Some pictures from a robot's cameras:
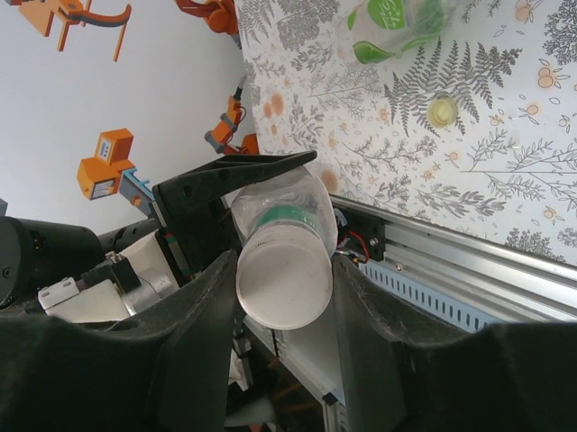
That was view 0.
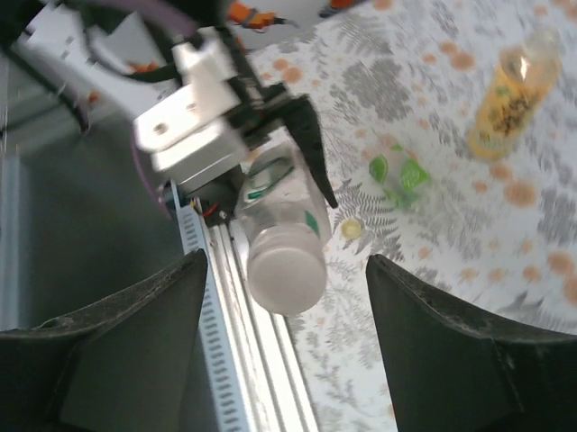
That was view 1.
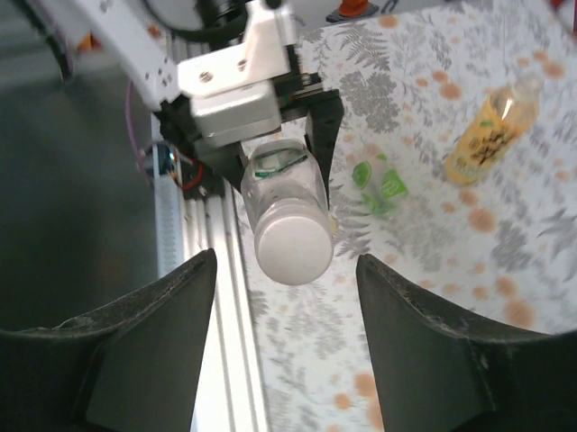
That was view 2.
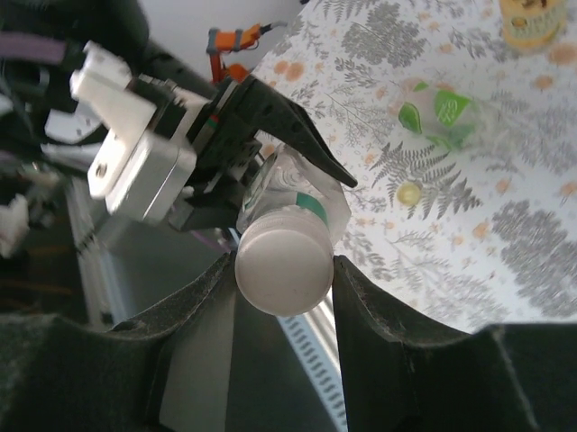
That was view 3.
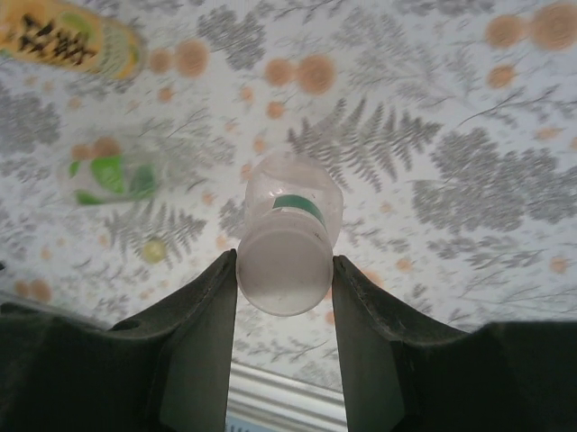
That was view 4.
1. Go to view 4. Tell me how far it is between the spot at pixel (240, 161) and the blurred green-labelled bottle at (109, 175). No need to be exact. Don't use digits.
one hundred forty-eight millimetres
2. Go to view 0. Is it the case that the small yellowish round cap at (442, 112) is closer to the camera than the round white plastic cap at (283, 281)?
nope
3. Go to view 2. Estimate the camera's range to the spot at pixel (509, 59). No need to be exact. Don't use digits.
six hundred eighty-seven millimetres
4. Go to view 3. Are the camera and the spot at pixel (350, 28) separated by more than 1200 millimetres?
nope
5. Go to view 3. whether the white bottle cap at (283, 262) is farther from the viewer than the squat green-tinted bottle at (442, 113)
nope
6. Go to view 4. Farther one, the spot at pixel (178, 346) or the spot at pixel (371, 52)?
the spot at pixel (371, 52)
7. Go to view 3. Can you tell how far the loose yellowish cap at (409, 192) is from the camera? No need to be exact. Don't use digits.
four hundred eighty millimetres
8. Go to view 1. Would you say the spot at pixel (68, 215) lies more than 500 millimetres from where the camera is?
yep
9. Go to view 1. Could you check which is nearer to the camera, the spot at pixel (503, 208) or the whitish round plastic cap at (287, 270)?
the whitish round plastic cap at (287, 270)
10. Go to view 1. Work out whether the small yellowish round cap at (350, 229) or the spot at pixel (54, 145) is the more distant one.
the spot at pixel (54, 145)
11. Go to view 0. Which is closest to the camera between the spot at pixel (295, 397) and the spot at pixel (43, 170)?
the spot at pixel (43, 170)
